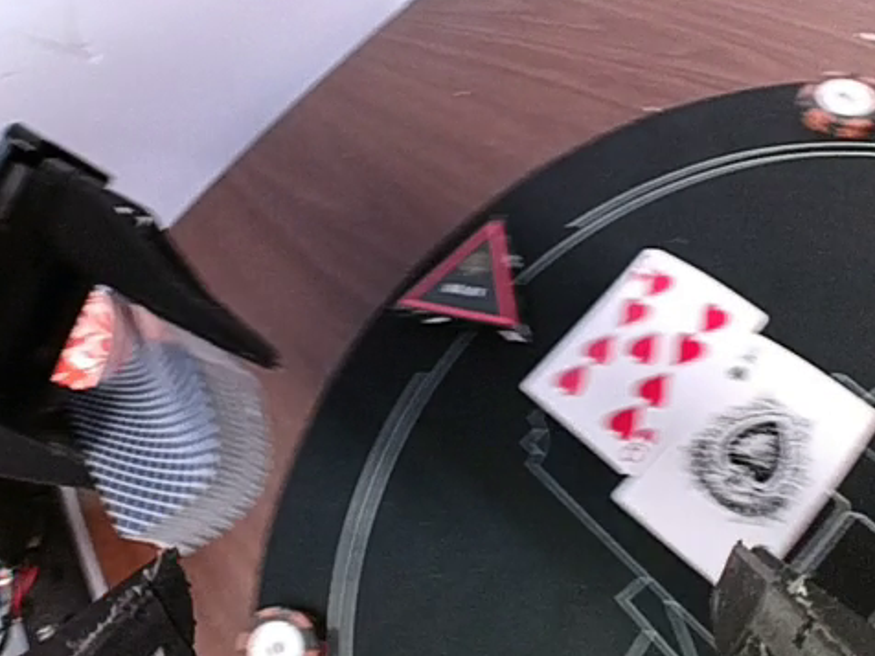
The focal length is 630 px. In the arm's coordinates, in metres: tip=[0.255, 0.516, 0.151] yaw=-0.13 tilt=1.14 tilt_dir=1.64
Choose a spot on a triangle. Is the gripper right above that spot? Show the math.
Triangle: at (467, 287)
Where the gripper would land: (610, 639)
Gap right in the image ≈ -0.044 m
Gap up in the image ≈ 0.158 m
Image right, in the arm's axes = (cos(yaw), sin(yaw)) = (cos(-0.13), sin(-0.13)) = (0.992, -0.130)
Image up, in the arm's axes = (-sin(yaw), cos(yaw)) = (0.130, 0.992)
Move = gap right × image right + gap up × image up = -0.044 × (0.992, -0.130) + 0.158 × (0.130, 0.992) = (-0.023, 0.162) m
New position = tip + move = (0.255, 0.516) + (-0.023, 0.162) = (0.232, 0.678) m
Distance to move = √((-0.023)² + 0.162²) = 0.164 m
Lined up (within 0.02 m)? 0.164 ≥ 0.02, so no
